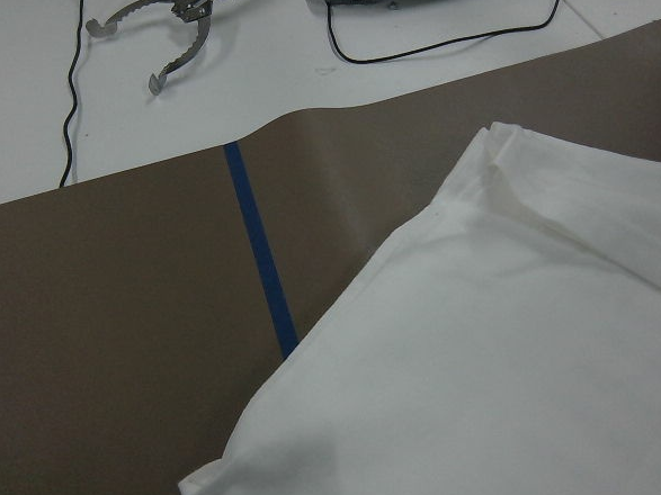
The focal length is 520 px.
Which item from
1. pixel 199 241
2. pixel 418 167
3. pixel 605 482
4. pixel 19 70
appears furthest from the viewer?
pixel 19 70

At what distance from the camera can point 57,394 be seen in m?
0.269

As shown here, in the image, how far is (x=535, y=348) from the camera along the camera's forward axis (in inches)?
10.55

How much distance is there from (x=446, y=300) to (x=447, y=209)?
0.062m

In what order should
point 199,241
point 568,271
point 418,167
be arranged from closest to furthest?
point 568,271 < point 199,241 < point 418,167

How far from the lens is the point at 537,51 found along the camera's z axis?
55.3cm

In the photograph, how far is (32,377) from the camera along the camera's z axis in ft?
0.902

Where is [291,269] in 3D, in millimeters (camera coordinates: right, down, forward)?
(-23, 13, 301)

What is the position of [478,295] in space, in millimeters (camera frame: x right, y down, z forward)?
(80, 26, 286)

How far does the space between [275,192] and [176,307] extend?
0.308 ft

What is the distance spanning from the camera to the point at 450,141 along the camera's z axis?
348 millimetres

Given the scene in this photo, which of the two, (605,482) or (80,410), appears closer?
(605,482)

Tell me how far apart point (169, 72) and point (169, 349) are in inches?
14.83

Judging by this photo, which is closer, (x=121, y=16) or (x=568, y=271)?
(x=568, y=271)

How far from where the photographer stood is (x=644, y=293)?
0.281 meters

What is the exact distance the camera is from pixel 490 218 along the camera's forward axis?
0.312 metres

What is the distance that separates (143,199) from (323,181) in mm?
117

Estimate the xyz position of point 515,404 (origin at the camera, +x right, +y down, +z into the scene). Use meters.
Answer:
(0.089, 0.075, 0.253)

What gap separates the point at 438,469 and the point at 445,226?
135 millimetres

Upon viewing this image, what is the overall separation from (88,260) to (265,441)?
0.523 feet

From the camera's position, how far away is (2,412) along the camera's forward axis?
0.265 meters

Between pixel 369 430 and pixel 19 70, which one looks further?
pixel 19 70

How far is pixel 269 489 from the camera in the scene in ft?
0.766
